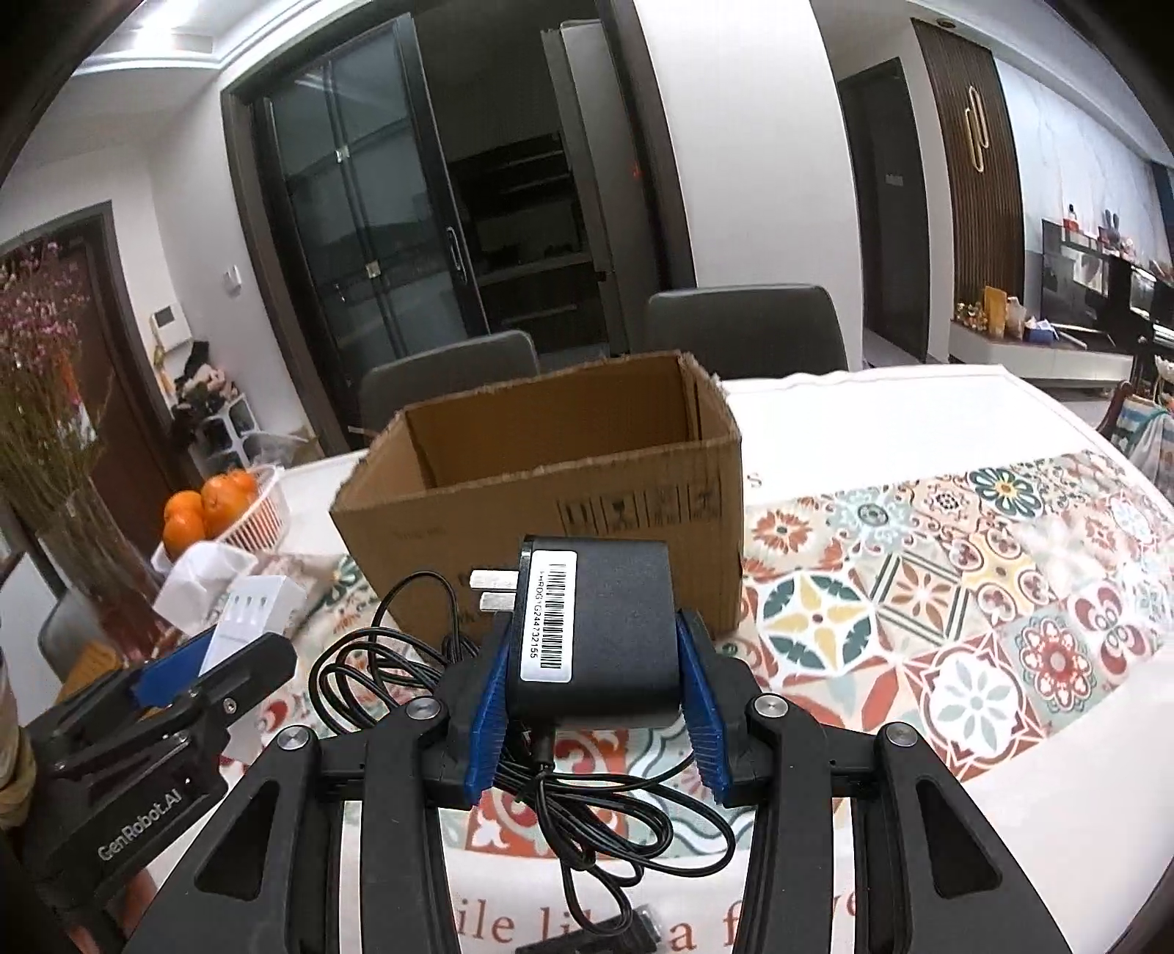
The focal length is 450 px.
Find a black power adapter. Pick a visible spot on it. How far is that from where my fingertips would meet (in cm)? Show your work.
Where the fingertips would meet: pixel (597, 630), depth ≈ 12.9 cm
Black power adapter: pixel (593, 630), depth ≈ 10.5 cm
Ahead = object depth - fingertip depth = 10.5 - 12.9 = -2.4 cm
Right of the fingertips ≈ -0.1 cm
Down from the fingertips ≈ -0.7 cm
Total distance = sqrt(ahead^2 + right^2 + down^2) = sqrt((-2.4)^2 + (-0.1)^2 + (-0.7)^2) = 2.5 cm
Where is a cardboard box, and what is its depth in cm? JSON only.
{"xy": [617, 435], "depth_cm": 35.8}
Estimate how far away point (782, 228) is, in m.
1.140
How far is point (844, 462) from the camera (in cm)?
42.3
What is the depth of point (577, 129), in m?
1.165
